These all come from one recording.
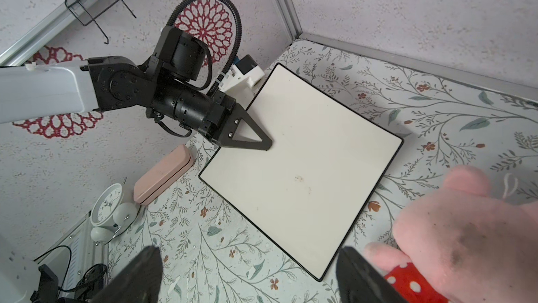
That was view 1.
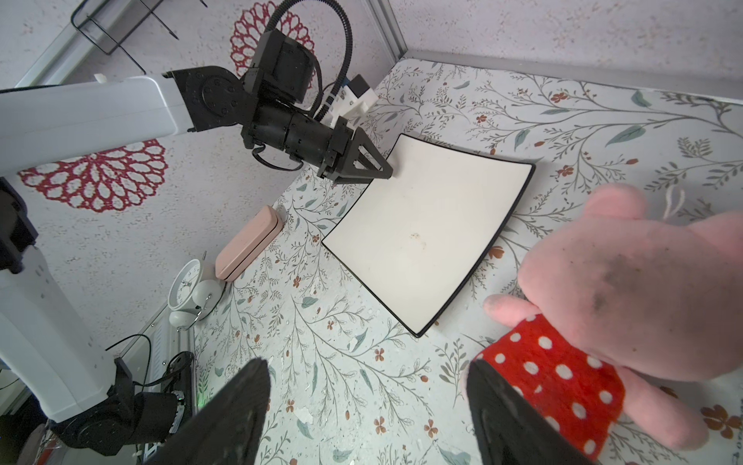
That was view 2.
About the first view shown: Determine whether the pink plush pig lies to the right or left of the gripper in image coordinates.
right
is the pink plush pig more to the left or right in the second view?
right
